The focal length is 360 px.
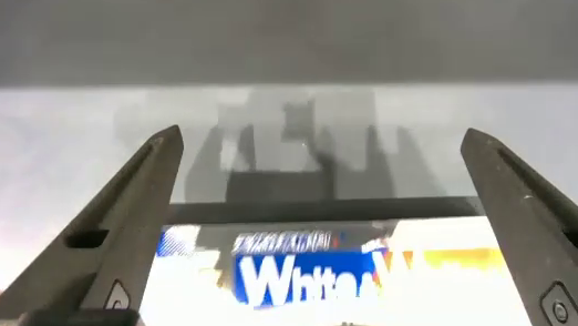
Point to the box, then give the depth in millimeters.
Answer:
(331, 272), 178 millimeters

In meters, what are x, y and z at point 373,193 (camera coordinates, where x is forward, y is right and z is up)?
(0.246, 0.057, -0.021)

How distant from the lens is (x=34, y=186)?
24.1 centimetres

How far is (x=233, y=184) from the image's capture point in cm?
24.5

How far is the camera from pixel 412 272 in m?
0.179

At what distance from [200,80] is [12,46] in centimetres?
14.3

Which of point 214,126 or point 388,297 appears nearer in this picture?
point 388,297

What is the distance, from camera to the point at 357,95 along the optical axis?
10.57 inches

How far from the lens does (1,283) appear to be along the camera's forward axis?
22.2 cm

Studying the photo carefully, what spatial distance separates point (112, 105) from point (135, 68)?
3.3 cm

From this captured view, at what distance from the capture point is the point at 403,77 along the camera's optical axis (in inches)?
10.84

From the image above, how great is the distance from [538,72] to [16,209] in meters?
0.388

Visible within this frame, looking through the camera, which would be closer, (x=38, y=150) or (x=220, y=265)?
(x=220, y=265)

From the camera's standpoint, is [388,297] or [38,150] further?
[38,150]

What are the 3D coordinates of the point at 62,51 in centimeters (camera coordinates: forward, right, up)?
(27.2, -16.7, 8.2)

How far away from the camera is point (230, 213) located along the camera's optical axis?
9.44 inches

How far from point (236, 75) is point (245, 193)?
8.9 centimetres

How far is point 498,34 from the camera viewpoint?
29.3cm
